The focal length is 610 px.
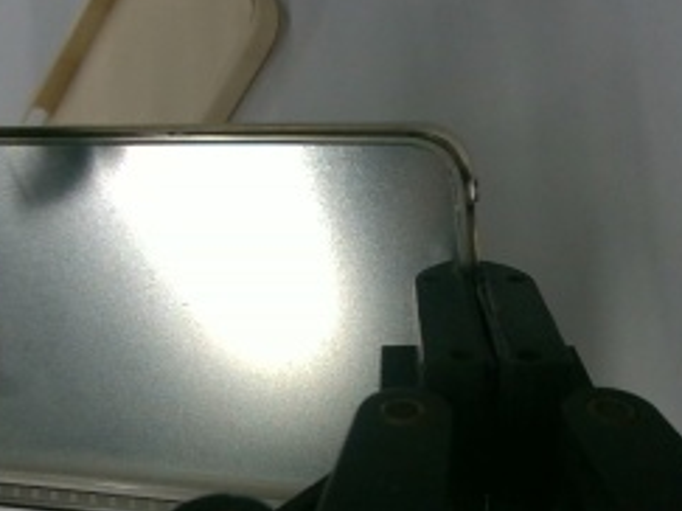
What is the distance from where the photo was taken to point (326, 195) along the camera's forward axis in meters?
0.11

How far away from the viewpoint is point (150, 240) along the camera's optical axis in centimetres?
12.4

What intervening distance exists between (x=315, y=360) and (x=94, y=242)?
0.05m

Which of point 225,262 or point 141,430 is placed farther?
point 141,430

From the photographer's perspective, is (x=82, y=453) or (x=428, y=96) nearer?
(x=82, y=453)

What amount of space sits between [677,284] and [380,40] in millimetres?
112

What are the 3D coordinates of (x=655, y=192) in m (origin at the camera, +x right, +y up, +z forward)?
(0.079, 0.016, 0.145)

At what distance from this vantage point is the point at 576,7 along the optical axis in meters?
0.16

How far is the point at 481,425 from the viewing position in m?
0.08

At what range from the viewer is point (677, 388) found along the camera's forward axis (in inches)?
5.52

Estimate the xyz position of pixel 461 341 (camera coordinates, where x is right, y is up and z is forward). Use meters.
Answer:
(0.016, -0.012, 0.081)

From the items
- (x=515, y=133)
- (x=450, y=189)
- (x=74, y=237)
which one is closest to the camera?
(x=450, y=189)

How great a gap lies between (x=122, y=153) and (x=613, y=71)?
0.12m

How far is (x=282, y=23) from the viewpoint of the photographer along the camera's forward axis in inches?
8.16

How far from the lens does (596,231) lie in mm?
152

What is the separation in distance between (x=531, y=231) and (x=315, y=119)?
0.08m

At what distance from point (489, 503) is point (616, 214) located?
0.321ft

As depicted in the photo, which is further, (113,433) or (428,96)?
(428,96)

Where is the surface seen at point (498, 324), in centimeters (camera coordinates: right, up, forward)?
(2.2, -1.0, 8.4)

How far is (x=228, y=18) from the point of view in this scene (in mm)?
219

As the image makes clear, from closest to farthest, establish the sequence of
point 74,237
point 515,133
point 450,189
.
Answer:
point 450,189 < point 74,237 < point 515,133

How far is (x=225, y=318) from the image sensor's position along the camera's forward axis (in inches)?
4.97

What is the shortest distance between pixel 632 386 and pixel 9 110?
270 millimetres
